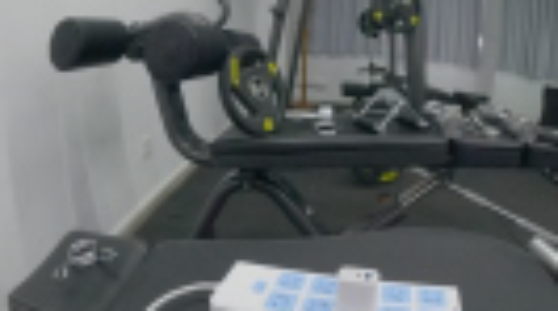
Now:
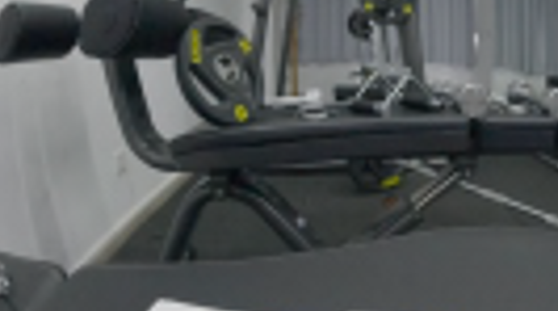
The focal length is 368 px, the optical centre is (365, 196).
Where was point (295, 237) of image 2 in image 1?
[304, 223]
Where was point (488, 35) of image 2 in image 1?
[493, 39]
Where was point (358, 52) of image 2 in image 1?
[367, 48]
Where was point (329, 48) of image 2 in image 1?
[339, 41]
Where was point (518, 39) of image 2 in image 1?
[522, 45]
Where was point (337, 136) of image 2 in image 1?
[344, 149]
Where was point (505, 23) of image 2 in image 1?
[511, 28]
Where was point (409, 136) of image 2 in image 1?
[398, 152]
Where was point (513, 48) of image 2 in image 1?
[517, 52]
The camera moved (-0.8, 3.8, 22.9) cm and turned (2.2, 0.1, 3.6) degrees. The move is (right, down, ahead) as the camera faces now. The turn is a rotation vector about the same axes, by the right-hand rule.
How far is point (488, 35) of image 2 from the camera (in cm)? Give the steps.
Same point in image 1: (493, 39)
Lens distortion: too large to triangulate
Depth ~ 426.9 cm
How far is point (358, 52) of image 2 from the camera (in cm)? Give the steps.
Same point in image 1: (367, 48)
Lens distortion: too large to triangulate
Depth ~ 425.9 cm
